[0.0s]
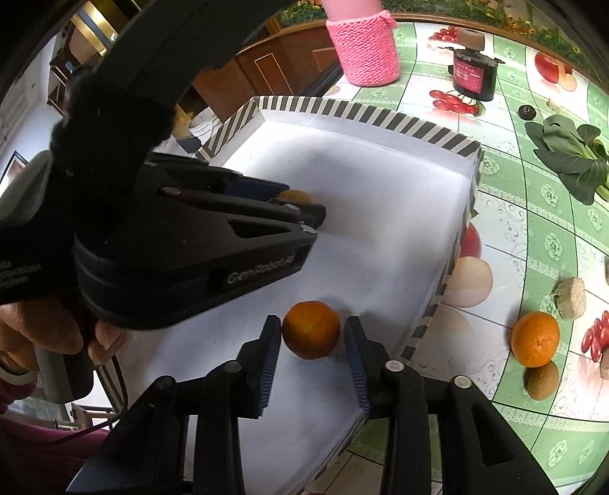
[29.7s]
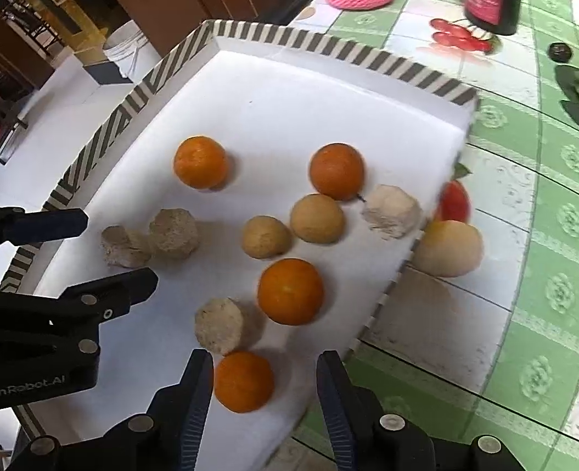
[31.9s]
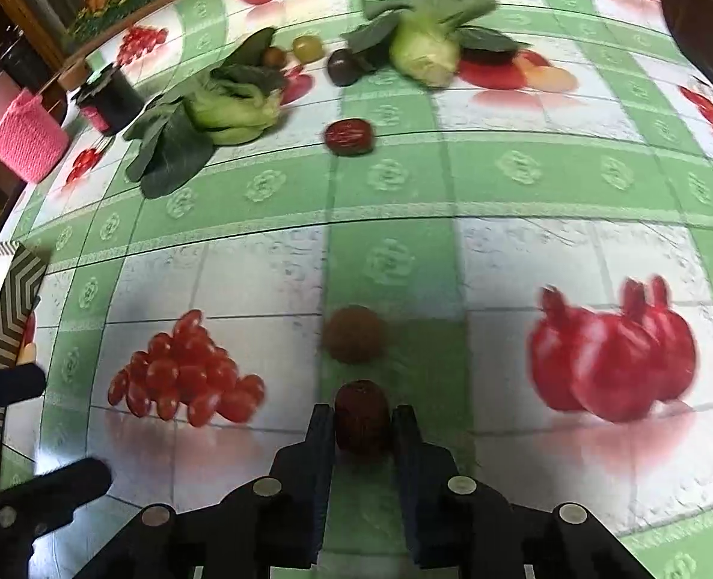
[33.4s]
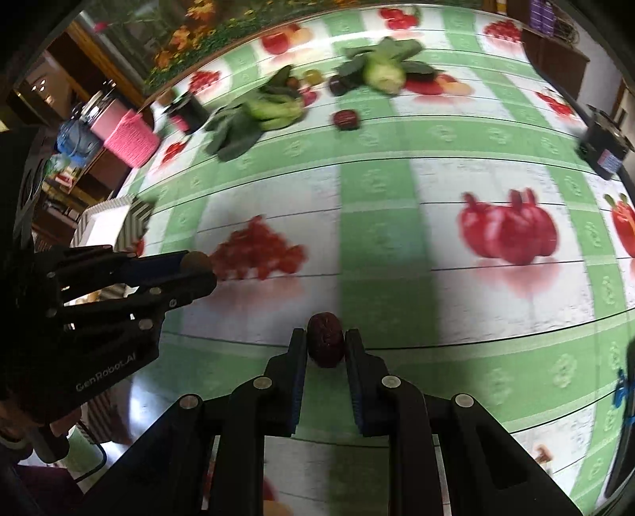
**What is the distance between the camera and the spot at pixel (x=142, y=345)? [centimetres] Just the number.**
7.7

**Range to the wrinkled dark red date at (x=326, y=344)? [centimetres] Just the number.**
11.6

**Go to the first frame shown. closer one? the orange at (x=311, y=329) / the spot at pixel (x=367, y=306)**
orange at (x=311, y=329)

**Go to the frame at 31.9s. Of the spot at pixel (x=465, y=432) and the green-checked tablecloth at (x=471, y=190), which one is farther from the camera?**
green-checked tablecloth at (x=471, y=190)

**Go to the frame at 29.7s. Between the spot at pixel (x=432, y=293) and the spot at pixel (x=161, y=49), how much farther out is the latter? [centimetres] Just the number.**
118.4

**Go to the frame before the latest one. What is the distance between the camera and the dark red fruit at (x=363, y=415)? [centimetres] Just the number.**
11.4

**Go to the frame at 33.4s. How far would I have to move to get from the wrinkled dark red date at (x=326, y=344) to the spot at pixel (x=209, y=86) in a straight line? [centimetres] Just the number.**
51.0

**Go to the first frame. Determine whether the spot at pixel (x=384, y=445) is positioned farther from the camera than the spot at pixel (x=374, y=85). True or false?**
False.

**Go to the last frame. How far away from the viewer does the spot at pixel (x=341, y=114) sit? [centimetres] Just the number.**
18.5

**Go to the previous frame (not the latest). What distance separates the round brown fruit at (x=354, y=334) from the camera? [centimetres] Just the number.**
12.7

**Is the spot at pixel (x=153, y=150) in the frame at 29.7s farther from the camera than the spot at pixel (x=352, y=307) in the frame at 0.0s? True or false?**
True.

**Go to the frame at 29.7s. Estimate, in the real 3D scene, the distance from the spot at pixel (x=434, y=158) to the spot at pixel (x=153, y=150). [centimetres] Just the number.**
19.7

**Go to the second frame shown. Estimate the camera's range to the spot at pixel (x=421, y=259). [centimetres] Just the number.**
17.1

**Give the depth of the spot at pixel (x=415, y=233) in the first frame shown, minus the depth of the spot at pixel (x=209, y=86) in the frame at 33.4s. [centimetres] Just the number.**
-19.5

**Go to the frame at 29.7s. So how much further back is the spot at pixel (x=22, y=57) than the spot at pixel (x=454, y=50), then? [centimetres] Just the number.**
186.6

